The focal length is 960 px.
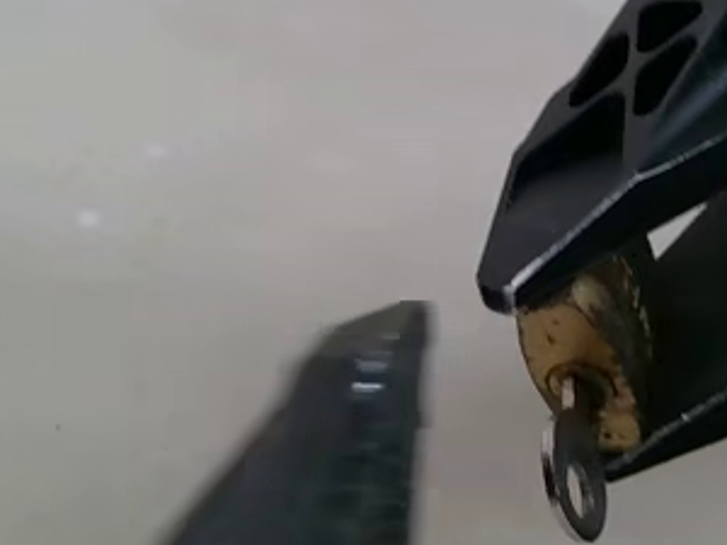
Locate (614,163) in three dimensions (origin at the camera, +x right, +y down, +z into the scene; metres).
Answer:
(0.026, -0.012, 0.099)

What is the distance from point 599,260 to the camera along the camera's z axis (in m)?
0.097

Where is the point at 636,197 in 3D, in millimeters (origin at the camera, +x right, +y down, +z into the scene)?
(28, -8, 94)

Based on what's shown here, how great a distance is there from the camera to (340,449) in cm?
7.8

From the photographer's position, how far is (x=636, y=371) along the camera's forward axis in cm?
10.7

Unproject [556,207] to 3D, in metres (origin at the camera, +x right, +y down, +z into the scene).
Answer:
(0.020, -0.007, 0.099)

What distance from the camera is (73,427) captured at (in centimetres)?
20.1

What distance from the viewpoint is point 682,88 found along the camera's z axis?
97mm

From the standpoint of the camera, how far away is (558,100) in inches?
4.37

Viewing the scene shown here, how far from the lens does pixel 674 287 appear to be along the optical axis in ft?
0.411

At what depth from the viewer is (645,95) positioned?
10.4 centimetres

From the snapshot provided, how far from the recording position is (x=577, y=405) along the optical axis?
10.3 centimetres
